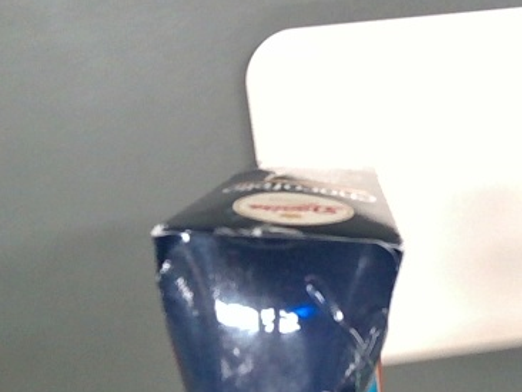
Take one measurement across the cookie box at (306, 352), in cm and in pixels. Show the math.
Actual span ≈ 3.4 cm
Opposite edges: (184, 388), (386, 329)
Apparent span = √((386 − 184)² + (388 − 329)²) = 210 px
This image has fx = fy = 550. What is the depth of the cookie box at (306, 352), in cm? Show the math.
Depth = focal length × actual span / apparent span = 550 × 3.4 / 210 = 8.9 cm
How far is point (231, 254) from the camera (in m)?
0.083
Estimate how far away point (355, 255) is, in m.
0.086
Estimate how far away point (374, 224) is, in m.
0.104
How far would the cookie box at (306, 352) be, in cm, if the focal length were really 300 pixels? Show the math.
Depth = focal length × actual span / apparent span = 300 × 3.4 / 210 = 4.9 cm
